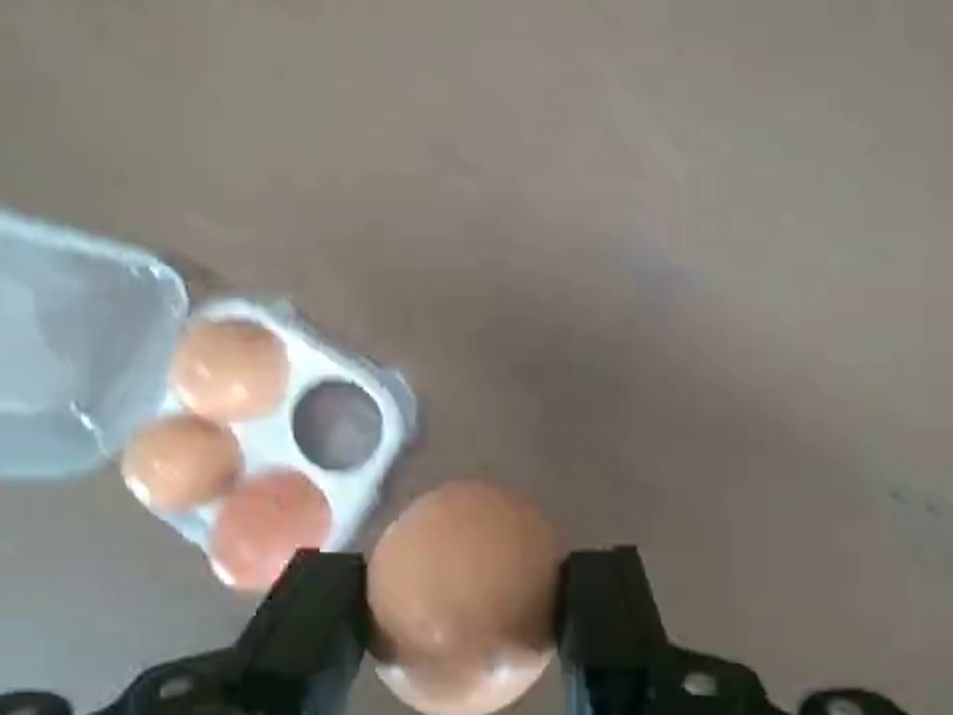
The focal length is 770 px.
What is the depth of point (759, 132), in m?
0.31
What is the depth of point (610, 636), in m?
0.11
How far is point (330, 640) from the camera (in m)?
0.11
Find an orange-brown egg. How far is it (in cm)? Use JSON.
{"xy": [181, 459], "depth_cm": 30.5}
